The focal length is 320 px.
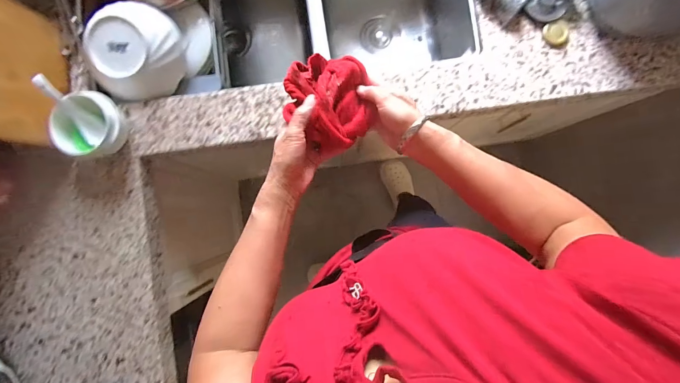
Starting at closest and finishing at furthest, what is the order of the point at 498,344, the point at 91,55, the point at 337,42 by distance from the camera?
the point at 498,344 → the point at 91,55 → the point at 337,42

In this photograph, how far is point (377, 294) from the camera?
0.925ft

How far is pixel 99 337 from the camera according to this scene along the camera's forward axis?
587 mm

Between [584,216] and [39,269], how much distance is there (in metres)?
0.878

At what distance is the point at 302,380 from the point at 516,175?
315mm

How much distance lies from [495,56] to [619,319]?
57.1cm

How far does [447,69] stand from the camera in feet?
2.045

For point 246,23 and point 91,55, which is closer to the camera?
point 91,55

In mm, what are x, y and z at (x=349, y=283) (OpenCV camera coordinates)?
(9, 89, 308)

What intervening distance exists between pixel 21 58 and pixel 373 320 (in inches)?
28.60

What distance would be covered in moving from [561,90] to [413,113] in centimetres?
42.1

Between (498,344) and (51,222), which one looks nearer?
(498,344)

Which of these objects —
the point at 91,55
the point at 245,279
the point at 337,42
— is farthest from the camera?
the point at 337,42

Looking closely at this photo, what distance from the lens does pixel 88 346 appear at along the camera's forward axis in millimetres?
586

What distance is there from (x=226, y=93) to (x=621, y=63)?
0.786 meters

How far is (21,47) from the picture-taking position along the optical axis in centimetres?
55.1

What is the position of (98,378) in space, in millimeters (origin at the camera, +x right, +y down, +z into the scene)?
(-448, 346, 586)

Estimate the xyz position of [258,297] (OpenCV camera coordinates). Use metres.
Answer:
(-0.099, 0.129, 0.384)

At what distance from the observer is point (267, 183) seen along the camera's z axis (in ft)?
1.315

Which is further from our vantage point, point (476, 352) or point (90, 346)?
point (90, 346)

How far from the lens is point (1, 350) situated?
576 mm

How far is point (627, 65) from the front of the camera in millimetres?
634

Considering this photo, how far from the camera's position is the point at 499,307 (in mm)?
222
